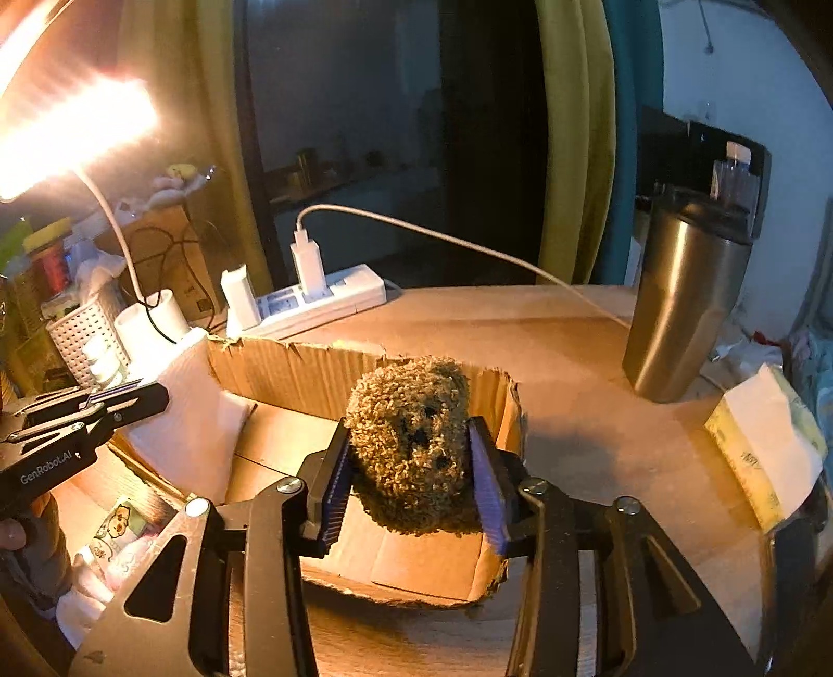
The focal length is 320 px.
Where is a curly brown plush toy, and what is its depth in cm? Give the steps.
Location: (406, 412)
Edges: (354, 452), (467, 443)
Apparent size = √((467 - 354)² + (452 - 443)²) = 113 px
Actual size ≈ 3.8 cm
Distance = focal length × actual size / apparent size = 320 × 3.8 / 113 = 10.8 cm
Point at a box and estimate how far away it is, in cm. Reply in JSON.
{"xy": [186, 268], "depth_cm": 33.8}
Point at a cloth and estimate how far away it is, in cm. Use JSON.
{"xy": [573, 144], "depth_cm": 56.4}
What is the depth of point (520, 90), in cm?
56.9
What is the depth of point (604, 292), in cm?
35.7
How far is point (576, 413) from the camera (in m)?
0.220
